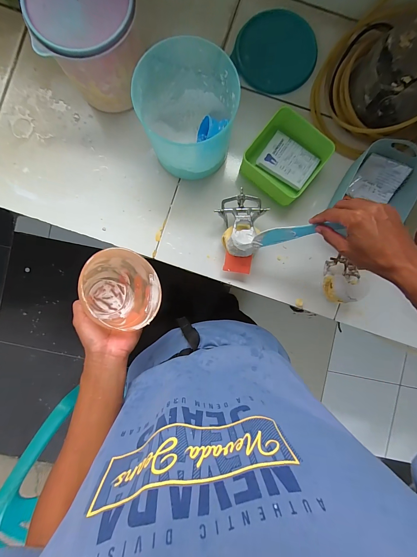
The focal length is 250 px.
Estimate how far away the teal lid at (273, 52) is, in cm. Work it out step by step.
Edge pixels: (230, 55), (317, 55)
Actual span: about 17.9 cm
Span in pixels = 317 - 230 = 87 px
Depth = focal length * actual span / span in pixels = 250 * 17.9 / 87 = 51.4 cm
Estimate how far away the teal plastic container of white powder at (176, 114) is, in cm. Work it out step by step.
Edge pixels: (186, 35), (186, 179)
Actual span: about 25.9 cm
Span in pixels = 179 - 35 = 144 px
Depth = focal length * actual span / span in pixels = 250 * 25.9 / 144 = 45.0 cm
